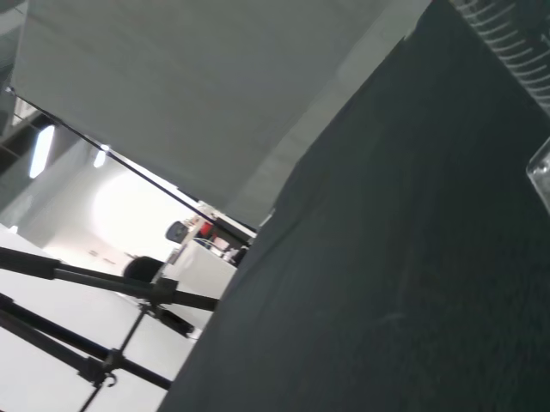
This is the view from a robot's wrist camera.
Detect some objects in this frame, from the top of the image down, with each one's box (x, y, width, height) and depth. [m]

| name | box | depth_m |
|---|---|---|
| gray backdrop | [13, 0, 416, 225] | 1.823 |
| fluorescent ceiling light | [29, 125, 26, 54] | 6.935 |
| white desk | [162, 240, 74, 90] | 2.620 |
| black tripod | [0, 248, 217, 164] | 0.865 |

